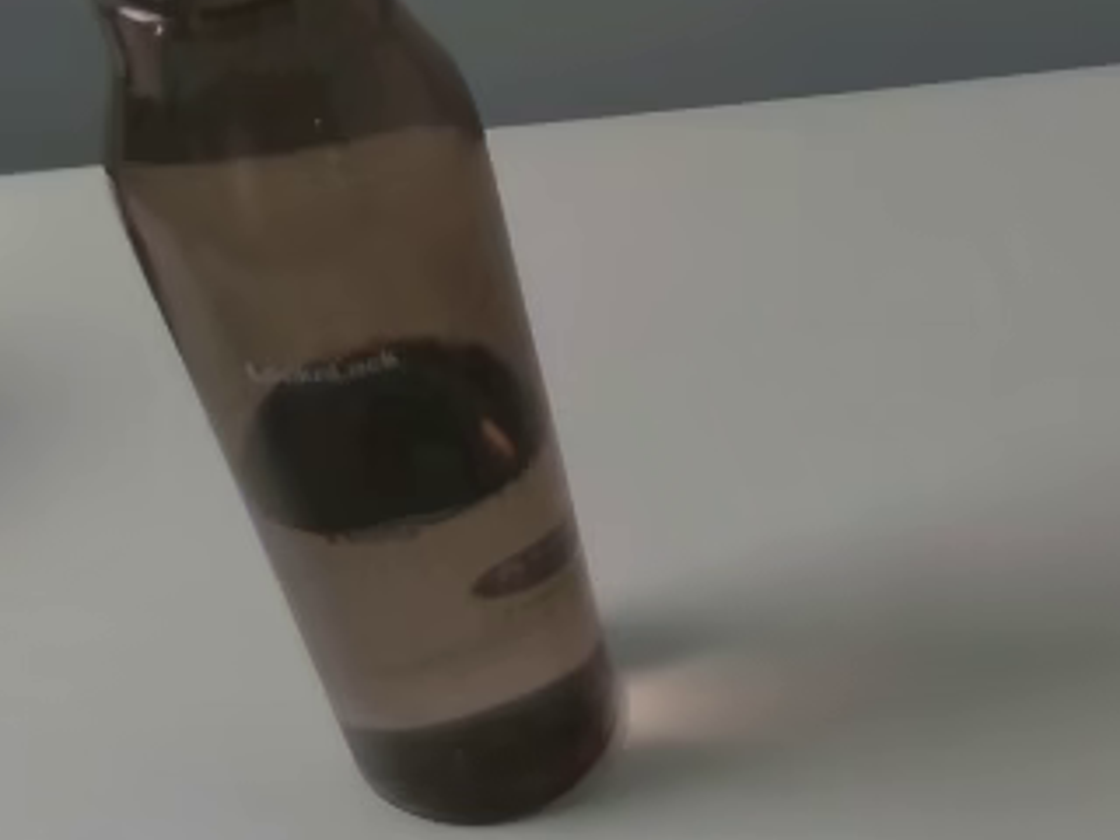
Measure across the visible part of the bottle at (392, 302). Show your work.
True size ≈ 6.1 cm
Edges: (195, 373), (511, 260)
Apparent size = √((511 − 195)² + (373 − 260)²) = 336 px
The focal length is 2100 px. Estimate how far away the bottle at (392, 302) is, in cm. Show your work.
Distance = focal length × true size / apparent size = 2100 × 6.1 / 336 = 38.1 cm
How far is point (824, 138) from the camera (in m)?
0.64
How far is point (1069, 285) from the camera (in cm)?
58.8
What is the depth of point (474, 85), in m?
0.81
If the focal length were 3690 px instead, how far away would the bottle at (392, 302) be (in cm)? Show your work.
Distance = focal length × true size / apparent size = 3690 × 6.1 / 336 = 67.0 cm
